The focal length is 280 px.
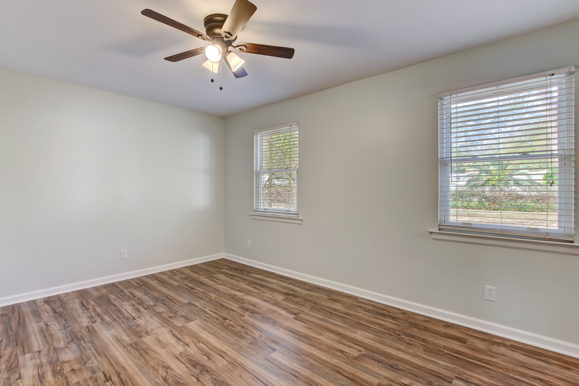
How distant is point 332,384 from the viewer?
5.70ft

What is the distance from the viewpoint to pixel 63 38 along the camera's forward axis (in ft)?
7.59

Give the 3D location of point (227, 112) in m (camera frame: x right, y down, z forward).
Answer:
(-1.02, -1.34, 4.55)

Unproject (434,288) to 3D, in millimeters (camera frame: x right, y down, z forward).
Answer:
(1405, 920, 2658)

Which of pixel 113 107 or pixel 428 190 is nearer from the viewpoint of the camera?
pixel 428 190

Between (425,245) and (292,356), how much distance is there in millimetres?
1635

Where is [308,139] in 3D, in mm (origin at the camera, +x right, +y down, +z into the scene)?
(251, -710, 3676)

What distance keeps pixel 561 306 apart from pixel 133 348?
3.28m

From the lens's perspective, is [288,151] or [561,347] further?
[288,151]

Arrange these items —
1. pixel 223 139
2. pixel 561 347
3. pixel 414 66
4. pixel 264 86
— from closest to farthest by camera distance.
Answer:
pixel 561 347, pixel 414 66, pixel 264 86, pixel 223 139

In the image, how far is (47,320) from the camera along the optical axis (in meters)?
2.57

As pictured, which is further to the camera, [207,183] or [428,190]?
[207,183]

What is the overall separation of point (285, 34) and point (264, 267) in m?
3.16

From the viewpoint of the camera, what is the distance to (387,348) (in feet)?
6.97

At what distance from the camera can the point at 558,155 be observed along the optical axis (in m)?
2.10

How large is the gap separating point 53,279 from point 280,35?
366 centimetres

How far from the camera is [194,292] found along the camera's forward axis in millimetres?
3262

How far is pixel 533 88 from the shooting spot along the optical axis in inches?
86.4

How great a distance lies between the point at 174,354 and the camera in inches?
80.6

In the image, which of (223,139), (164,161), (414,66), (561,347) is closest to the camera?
(561,347)

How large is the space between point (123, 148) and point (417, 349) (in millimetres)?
4066

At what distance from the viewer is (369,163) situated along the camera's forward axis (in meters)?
3.10

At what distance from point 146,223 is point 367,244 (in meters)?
3.09
